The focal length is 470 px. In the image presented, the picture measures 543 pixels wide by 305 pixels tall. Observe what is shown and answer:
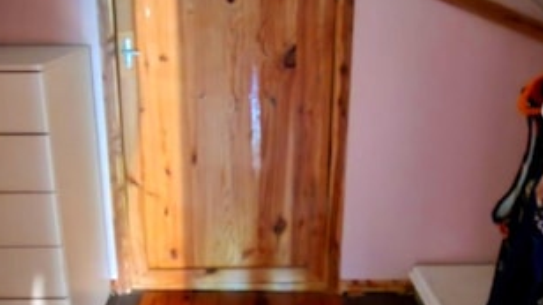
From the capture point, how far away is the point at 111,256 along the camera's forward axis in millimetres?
2047

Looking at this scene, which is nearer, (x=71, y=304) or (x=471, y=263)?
(x=71, y=304)

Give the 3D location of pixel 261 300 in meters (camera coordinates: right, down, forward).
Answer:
(-0.04, 0.61, 2.08)

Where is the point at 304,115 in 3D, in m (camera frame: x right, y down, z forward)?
(0.13, -0.16, 1.90)

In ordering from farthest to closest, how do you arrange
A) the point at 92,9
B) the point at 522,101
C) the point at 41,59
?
the point at 92,9, the point at 41,59, the point at 522,101

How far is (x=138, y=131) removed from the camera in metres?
1.90

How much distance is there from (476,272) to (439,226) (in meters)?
0.23

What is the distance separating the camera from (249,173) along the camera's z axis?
198cm

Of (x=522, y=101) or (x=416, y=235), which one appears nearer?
(x=522, y=101)

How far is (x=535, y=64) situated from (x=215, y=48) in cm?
126

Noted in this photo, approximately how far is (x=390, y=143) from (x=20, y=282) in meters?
1.42

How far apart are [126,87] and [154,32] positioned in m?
0.25

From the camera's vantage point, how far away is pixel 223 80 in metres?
1.84

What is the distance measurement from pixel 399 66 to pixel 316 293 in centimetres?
104

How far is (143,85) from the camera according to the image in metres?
1.84

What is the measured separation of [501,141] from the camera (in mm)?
1947

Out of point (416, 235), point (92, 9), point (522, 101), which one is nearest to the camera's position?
point (522, 101)

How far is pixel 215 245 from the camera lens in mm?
2092

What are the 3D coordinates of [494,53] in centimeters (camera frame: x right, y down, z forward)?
(87, -39, 182)

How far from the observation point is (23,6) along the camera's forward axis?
168 cm

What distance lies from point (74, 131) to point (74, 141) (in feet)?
0.12

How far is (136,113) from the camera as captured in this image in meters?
1.88

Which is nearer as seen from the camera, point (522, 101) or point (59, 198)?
point (522, 101)
